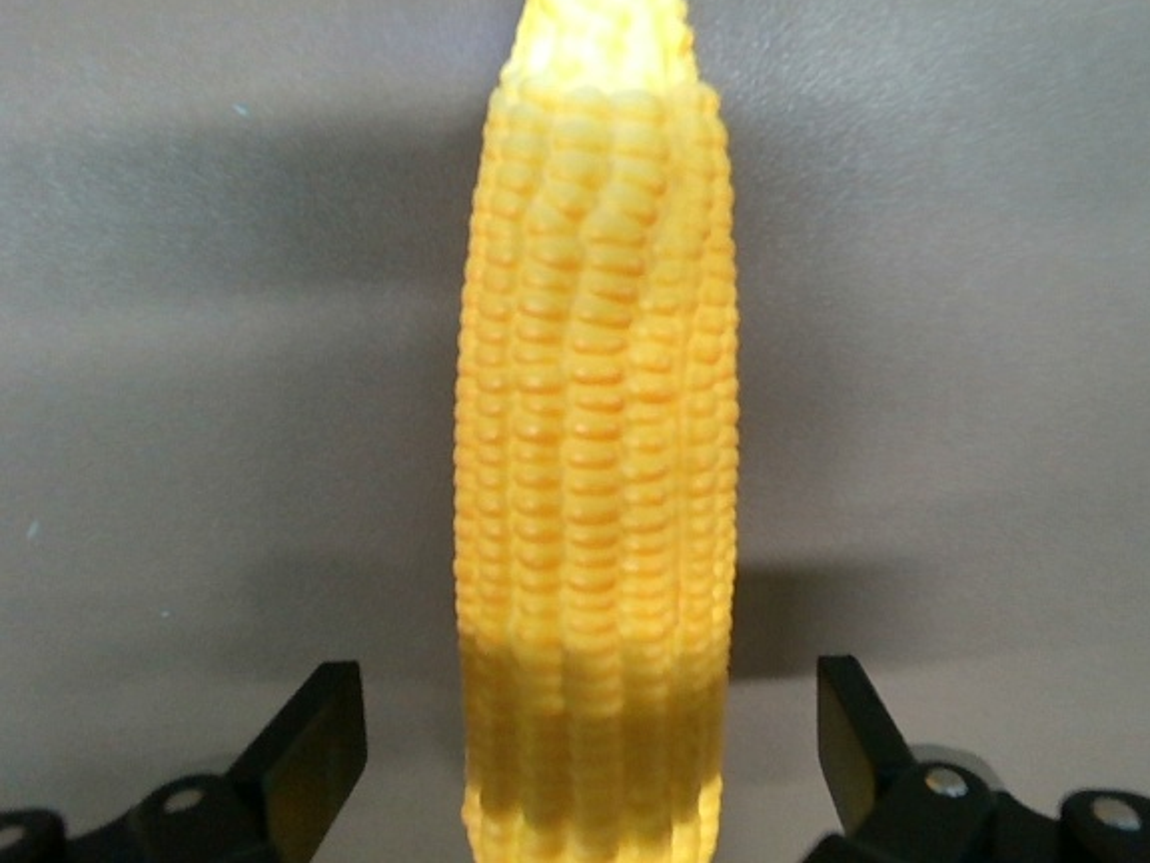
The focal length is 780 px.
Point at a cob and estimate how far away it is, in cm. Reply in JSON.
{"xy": [595, 446], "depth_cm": 11.7}
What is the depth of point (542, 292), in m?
0.11
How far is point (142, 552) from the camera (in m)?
0.16
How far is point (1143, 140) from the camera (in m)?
0.13
